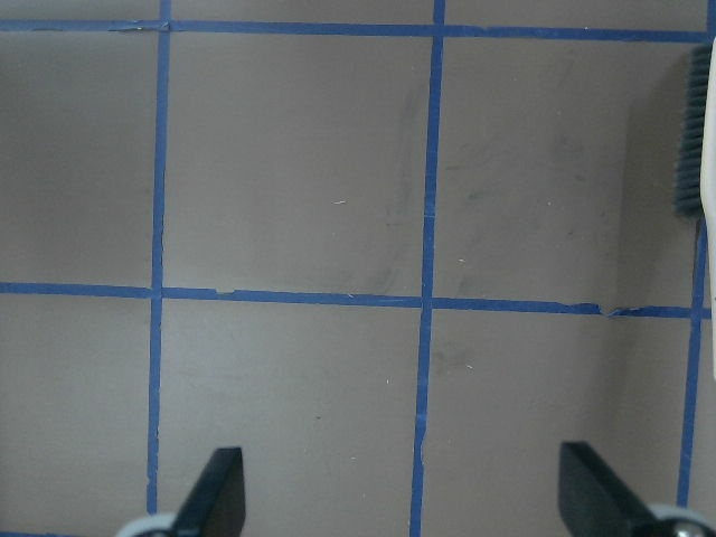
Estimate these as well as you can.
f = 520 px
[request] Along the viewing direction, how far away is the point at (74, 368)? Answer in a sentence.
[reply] The depth at the point at (74, 368) is 0.478 meters.
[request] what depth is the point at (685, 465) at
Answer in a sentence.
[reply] From the lens, the point at (685, 465) is about 0.463 meters away.
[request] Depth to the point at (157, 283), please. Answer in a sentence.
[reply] The range from the camera to the point at (157, 283) is 0.471 meters.
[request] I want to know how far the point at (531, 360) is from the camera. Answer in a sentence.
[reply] The camera is separated from the point at (531, 360) by 0.463 meters.
